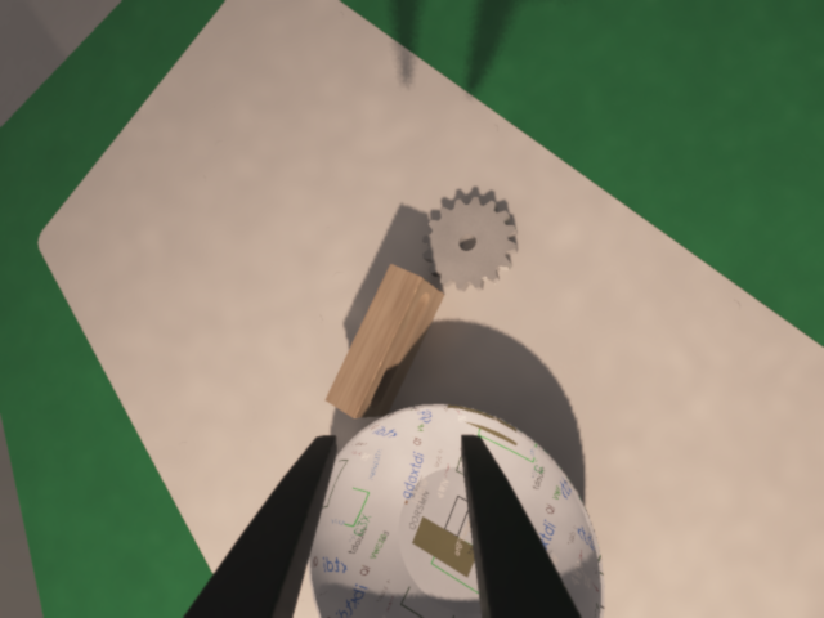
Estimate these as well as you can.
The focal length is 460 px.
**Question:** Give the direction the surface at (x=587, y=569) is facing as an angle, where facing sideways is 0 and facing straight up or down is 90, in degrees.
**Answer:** approx. 33°

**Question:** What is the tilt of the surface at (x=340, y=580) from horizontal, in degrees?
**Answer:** approx. 58°

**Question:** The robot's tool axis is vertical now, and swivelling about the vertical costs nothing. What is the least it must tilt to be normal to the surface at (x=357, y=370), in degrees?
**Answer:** approx. 0°

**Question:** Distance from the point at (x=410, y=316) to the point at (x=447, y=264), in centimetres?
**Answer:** approx. 4.6cm

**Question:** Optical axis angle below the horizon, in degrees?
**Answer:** approx. 66°

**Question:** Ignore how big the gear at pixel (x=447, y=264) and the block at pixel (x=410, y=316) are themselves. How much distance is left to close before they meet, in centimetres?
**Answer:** approx. 0.4cm

